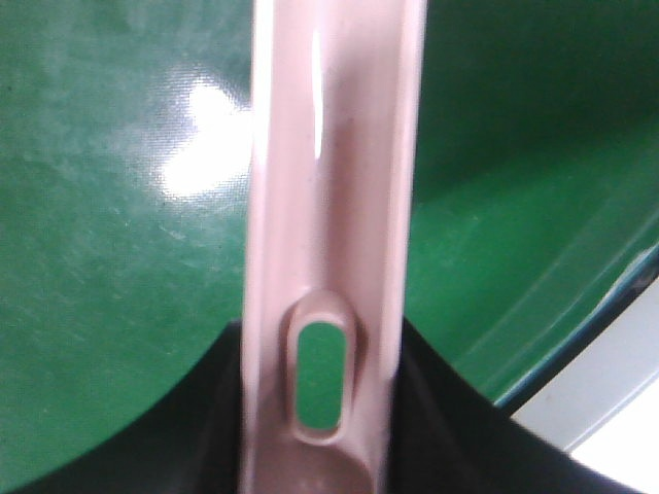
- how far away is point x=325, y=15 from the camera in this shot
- 110 millimeters
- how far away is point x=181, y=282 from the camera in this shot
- 213 millimeters
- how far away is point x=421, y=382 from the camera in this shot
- 86 millimeters
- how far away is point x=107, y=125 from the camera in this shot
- 185 millimeters
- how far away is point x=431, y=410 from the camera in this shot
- 79 millimeters
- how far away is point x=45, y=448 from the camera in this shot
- 269 millimeters
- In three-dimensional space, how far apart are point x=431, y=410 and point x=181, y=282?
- 153 millimeters
